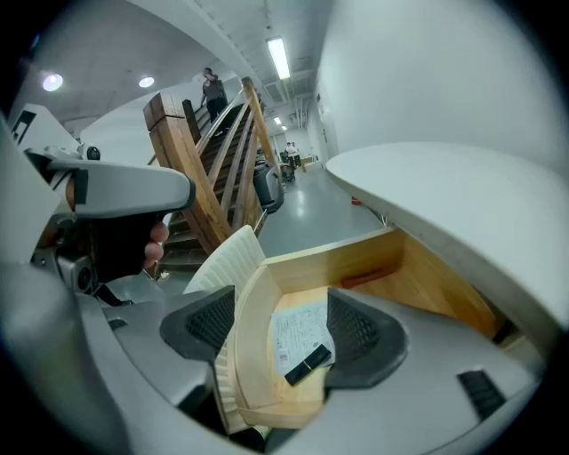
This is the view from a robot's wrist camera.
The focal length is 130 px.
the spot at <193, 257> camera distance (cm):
116.6
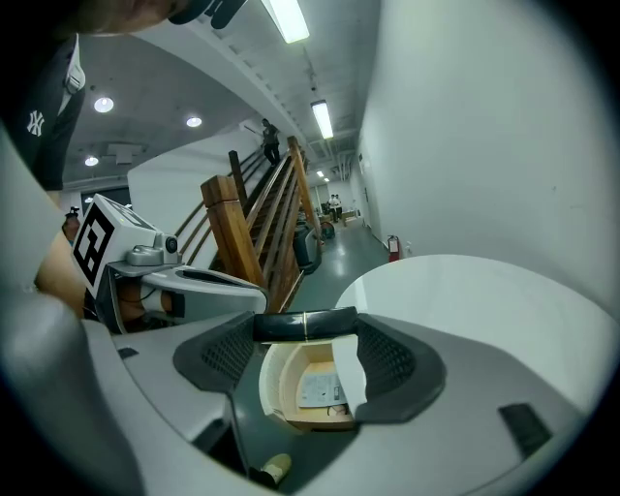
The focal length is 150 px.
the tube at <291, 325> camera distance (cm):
9.1
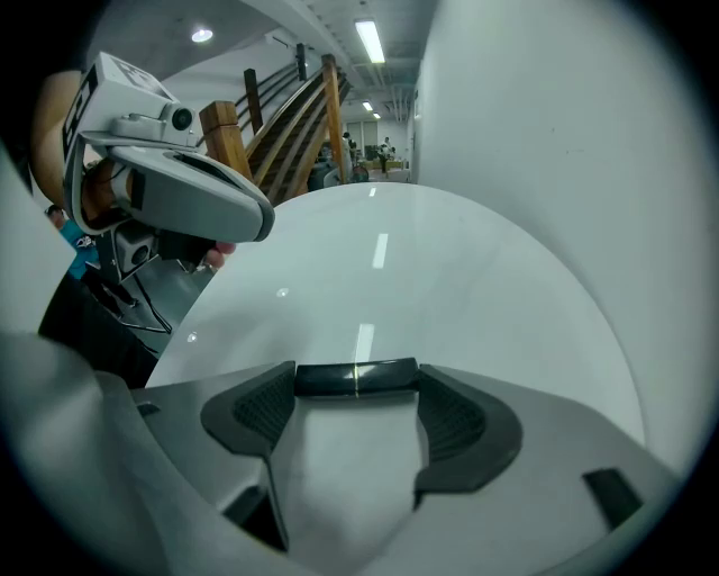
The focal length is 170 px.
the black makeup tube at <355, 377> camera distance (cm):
9.1
